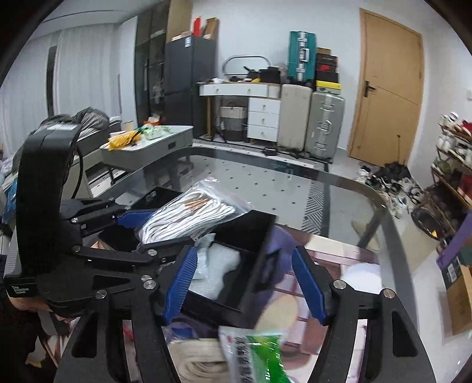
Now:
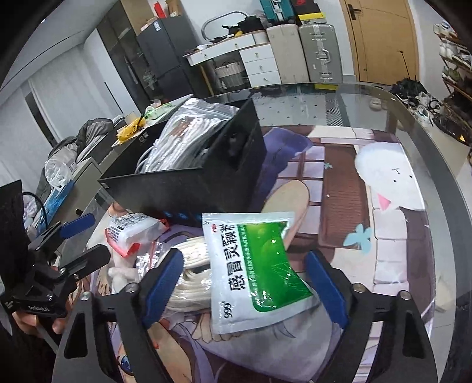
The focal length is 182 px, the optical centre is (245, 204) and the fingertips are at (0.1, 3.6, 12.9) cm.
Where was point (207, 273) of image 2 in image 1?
[220, 369]
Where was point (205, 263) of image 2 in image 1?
[216, 360]
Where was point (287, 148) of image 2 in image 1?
[286, 257]
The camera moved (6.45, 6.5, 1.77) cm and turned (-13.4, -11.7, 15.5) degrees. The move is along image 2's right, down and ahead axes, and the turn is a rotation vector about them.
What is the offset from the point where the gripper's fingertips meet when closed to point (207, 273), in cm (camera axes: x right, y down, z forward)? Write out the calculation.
In image 1: (220, 369)
Lens distortion: too large to triangulate
Depth by eye ≈ 11.3 cm
Right of the camera ≈ -2.5 cm
Down from the camera ≈ 4.6 cm
From the fingertips = (right, down, depth) - fingertips = (-2.5, 4.6, 11.3) - (0.1, 3.6, 12.9) = (-2.6, 1.0, -1.6) cm
Would the fingertips close on that exact spot? maybe
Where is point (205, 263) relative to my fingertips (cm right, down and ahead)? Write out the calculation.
In image 1: (216, 360)
Lens distortion: too large to triangulate
Depth by eye ≈ 12.2 cm
Right of the camera ≈ -2.8 cm
Down from the camera ≈ 4.2 cm
From the fingertips = (right, down, depth) - fingertips = (-2.8, 4.2, 12.2) - (0.1, 3.6, 12.9) = (-2.9, 0.6, -0.7) cm
Would the fingertips close on that exact spot? maybe
